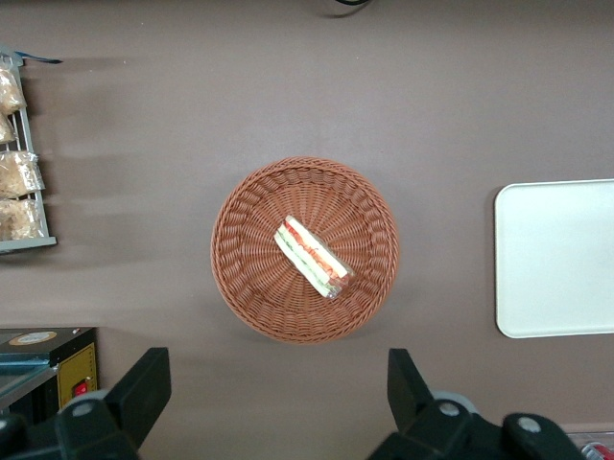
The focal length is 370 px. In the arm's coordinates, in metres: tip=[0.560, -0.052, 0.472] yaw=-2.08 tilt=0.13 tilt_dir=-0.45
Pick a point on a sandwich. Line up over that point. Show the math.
Sandwich: at (312, 257)
Spot straight below the gripper: (302, 260)
Offset right in the picture ~ 0.015 m
Offset up in the picture ~ 0.006 m
Picture right, in the arm's axes = (cos(yaw), sin(yaw)) = (cos(-2.08), sin(-2.08)) = (-0.487, -0.873)
Picture up, in the arm's axes = (-sin(yaw), cos(yaw)) = (0.873, -0.487)
Move = offset right * picture right + offset up * picture up = 0.015 * (-0.487, -0.873) + 0.006 * (0.873, -0.487) = (-0.002, -0.016) m
Goal = tip + move = (0.560, -0.052) + (-0.002, -0.016) = (0.558, -0.068) m
Length of the move = sqrt((-0.002)**2 + (-0.016)**2) = 0.016 m
Lined up before the move (within 0.02 m)? 0.016 < 0.02, so yes
